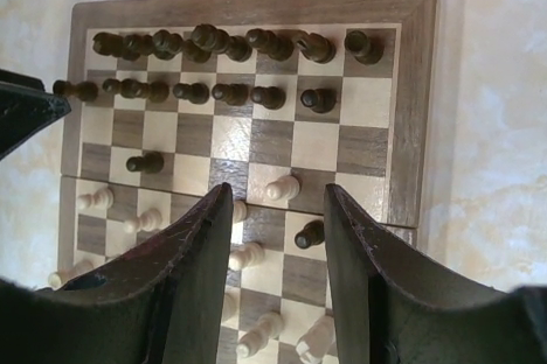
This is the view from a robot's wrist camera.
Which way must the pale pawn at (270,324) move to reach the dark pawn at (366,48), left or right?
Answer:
Right.
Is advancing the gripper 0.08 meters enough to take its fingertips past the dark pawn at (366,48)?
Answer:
No.
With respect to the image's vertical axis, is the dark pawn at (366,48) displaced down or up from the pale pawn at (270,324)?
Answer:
Up.
